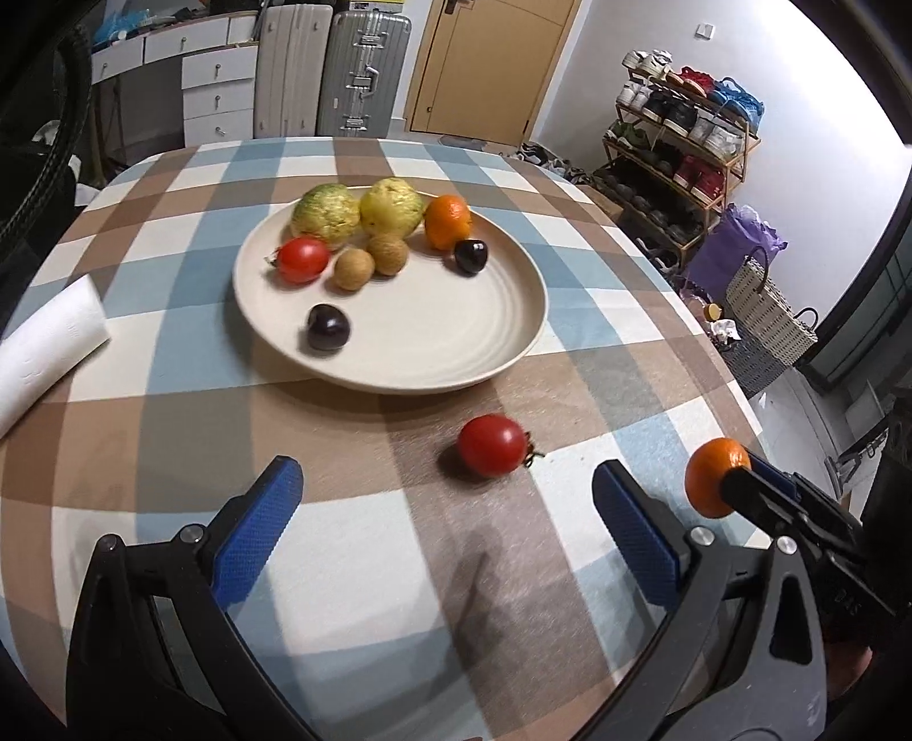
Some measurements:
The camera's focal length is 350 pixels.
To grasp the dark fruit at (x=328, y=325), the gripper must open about 2.2 cm.
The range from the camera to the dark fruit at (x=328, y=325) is 16.4 cm.
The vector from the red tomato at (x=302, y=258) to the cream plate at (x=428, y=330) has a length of 8.7 cm.
